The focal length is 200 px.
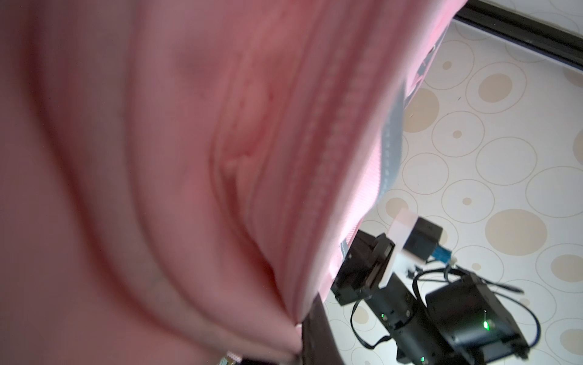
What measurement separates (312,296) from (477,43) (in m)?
0.666

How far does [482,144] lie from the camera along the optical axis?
0.483 m

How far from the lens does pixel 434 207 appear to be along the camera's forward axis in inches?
21.27

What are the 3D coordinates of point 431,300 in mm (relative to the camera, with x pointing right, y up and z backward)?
(164, -128, -233)

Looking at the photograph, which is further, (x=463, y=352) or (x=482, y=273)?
(x=482, y=273)

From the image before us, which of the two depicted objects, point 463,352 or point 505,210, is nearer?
point 463,352

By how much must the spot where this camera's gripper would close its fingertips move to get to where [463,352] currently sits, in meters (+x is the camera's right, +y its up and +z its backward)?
(0.180, -0.116, -0.115)

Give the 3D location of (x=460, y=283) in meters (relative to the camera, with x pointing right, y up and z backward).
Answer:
(0.190, -0.106, -0.226)

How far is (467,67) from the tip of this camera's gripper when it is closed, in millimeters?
640

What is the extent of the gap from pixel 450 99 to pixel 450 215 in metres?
0.273

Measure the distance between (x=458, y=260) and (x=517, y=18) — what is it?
516 mm

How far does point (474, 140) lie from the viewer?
0.488 m

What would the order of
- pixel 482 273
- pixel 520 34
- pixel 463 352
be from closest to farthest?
pixel 463 352 < pixel 520 34 < pixel 482 273

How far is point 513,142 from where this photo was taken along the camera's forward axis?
45.9 centimetres

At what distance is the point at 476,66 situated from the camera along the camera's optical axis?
47.0 centimetres

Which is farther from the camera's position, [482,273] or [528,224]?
[482,273]

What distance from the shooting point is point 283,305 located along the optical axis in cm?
7.0

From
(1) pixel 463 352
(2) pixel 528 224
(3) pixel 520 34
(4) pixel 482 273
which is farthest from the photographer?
(4) pixel 482 273

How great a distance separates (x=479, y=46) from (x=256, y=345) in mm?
684

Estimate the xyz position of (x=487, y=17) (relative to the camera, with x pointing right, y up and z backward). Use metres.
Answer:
(0.419, 0.323, -0.429)

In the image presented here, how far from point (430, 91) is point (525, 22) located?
0.182m

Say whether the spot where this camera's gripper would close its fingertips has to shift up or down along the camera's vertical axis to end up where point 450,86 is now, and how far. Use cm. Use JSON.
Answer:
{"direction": "up", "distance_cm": 26.6}

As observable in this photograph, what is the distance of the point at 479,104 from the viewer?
476 millimetres

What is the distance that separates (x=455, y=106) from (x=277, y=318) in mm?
629

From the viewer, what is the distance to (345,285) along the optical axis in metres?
0.259

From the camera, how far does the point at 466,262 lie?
0.523 m
